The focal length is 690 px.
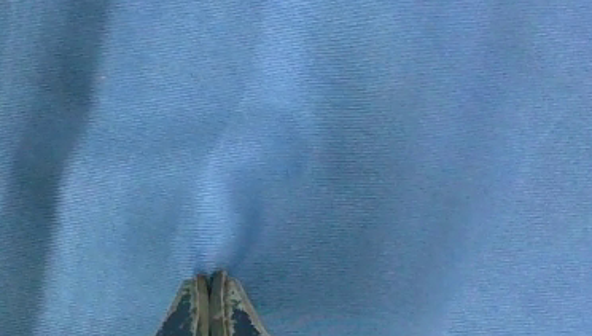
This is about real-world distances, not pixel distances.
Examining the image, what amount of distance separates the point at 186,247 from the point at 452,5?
0.08m

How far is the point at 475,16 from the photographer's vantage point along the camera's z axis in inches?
6.18

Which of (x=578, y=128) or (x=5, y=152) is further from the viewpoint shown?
(x=578, y=128)

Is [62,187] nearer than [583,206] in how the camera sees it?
Yes

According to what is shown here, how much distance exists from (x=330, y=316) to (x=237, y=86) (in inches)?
2.23

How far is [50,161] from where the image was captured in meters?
0.14

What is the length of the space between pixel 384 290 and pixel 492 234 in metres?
0.03

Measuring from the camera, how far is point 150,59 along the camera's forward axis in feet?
0.48

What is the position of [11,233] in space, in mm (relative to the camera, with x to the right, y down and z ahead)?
(-62, 14, 143)

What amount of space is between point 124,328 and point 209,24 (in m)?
0.07

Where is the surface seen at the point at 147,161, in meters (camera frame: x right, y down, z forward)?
(-0.033, -0.001, 0.148)

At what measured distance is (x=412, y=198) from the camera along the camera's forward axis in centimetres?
15.8

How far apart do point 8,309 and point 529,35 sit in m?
0.13

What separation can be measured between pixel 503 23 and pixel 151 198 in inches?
3.38

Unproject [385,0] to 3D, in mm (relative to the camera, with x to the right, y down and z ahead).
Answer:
(19, -36, 153)

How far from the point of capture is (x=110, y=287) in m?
0.15

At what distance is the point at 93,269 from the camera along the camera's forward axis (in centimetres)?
14.8

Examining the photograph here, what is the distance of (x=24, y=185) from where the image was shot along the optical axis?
143 millimetres

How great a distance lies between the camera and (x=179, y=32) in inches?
5.77

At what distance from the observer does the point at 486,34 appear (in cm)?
15.8

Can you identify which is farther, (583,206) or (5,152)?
(583,206)
